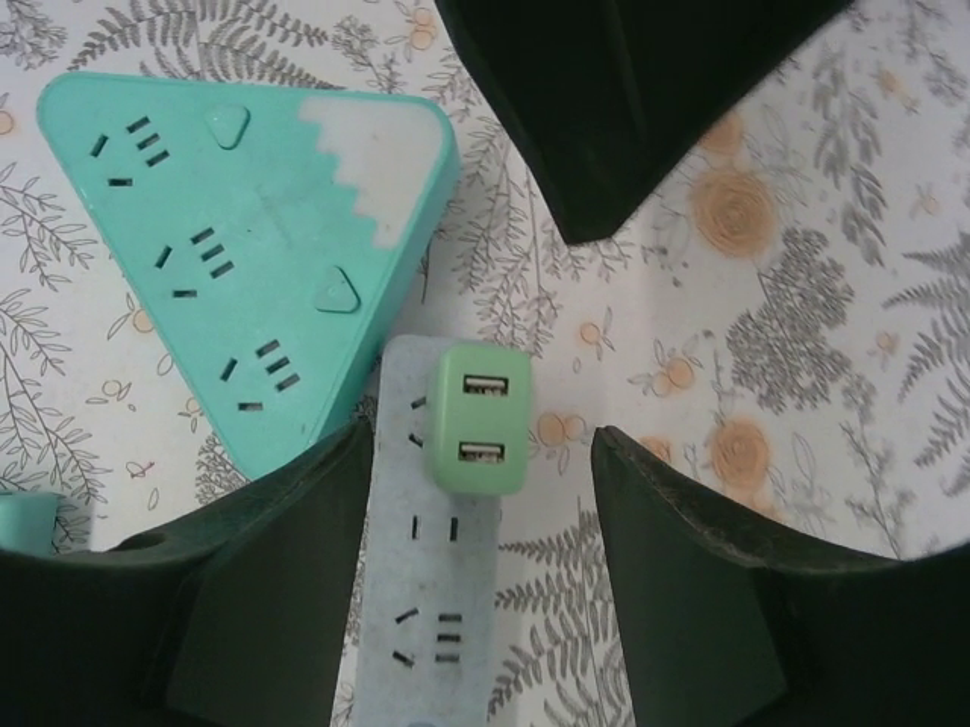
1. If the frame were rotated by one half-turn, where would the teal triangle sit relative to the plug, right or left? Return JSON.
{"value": "right"}
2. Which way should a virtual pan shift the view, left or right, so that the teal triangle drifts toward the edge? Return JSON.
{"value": "right"}
